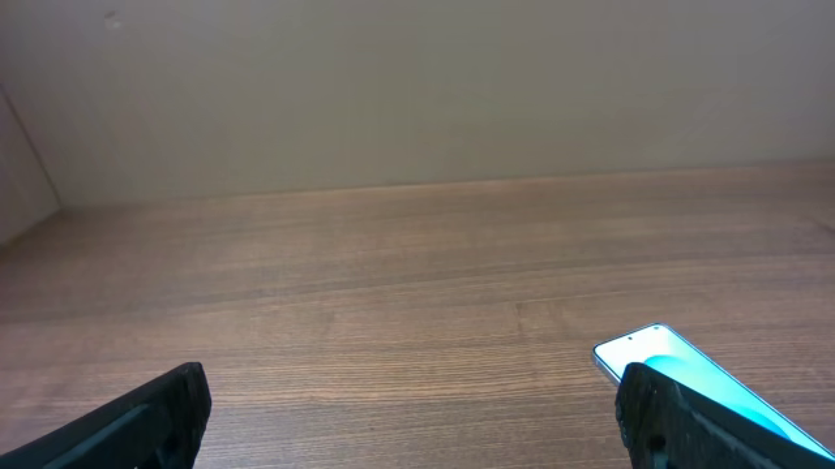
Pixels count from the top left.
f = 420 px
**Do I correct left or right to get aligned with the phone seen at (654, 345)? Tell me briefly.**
It's right for the phone seen at (654, 345).

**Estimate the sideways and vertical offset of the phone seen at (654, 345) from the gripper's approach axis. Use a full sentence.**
It's 6.9 inches right and 5.4 inches down in the gripper's frame.

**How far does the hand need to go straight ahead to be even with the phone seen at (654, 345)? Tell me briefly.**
Approximately 6.8 inches.

